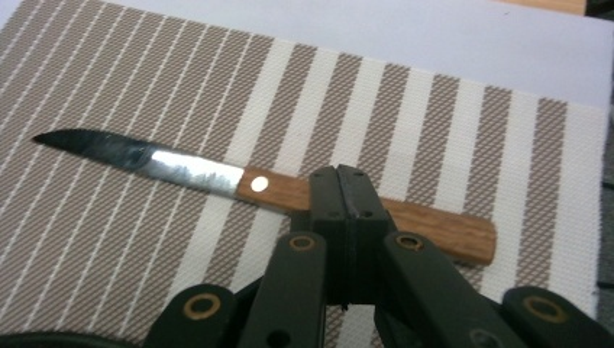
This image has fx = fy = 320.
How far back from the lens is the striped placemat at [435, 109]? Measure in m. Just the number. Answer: 0.139
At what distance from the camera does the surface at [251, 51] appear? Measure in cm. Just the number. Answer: 15.6
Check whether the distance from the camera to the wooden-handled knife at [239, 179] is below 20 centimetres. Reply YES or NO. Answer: YES.
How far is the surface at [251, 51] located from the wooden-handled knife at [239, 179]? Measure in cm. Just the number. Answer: 6.7
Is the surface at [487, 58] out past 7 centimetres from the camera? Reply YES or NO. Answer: YES.
